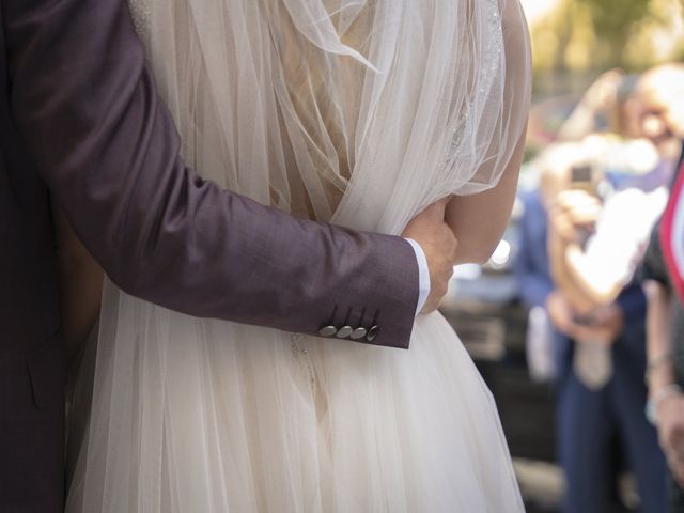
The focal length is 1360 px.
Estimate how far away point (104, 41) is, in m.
1.38
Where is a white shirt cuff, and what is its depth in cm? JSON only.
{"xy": [421, 275], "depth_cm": 151.6}
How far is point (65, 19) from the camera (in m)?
1.35
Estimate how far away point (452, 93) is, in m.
1.54
